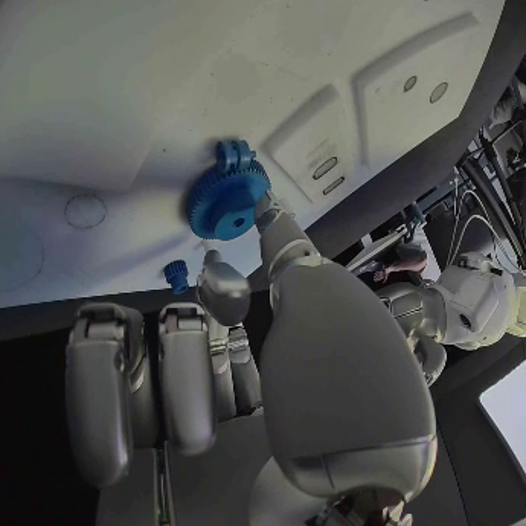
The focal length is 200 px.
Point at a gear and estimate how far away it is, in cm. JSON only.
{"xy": [224, 203], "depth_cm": 11.4}
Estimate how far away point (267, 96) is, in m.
0.08
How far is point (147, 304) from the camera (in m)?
0.23
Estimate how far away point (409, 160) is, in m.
0.23
